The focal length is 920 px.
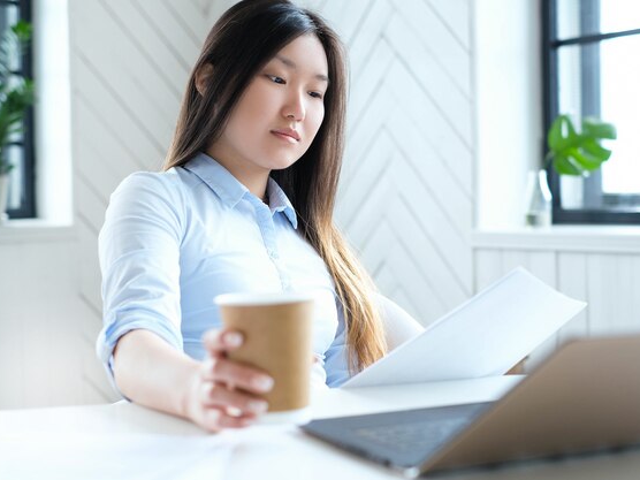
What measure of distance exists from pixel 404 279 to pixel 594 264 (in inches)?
29.4

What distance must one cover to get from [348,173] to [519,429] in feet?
7.93

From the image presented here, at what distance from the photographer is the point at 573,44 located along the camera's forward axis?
273 centimetres

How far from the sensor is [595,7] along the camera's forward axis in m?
2.68

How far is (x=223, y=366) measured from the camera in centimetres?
77

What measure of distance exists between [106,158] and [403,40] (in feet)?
3.54

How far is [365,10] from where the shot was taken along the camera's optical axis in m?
2.99

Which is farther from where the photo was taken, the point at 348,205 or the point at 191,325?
the point at 348,205

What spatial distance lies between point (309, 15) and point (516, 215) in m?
1.31

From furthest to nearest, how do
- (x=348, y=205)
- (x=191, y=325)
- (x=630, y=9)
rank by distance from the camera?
(x=348, y=205), (x=630, y=9), (x=191, y=325)

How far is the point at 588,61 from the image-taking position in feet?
8.88

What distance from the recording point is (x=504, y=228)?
2.68m

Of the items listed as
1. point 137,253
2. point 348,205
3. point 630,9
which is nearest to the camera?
point 137,253

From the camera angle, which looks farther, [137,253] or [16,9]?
[16,9]

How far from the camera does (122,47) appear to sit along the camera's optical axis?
3.19m

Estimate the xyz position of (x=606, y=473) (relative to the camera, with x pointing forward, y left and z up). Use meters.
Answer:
(0.69, -0.21, -0.18)

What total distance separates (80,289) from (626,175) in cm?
177

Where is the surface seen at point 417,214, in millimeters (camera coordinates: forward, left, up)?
(2863, -303, 79)

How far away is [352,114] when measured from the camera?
3.05 meters

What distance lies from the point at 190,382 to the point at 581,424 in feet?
1.27

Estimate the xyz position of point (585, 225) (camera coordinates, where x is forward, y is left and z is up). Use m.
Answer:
(2.70, -0.78, 0.04)

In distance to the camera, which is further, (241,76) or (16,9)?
(16,9)

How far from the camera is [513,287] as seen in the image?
3.30 ft
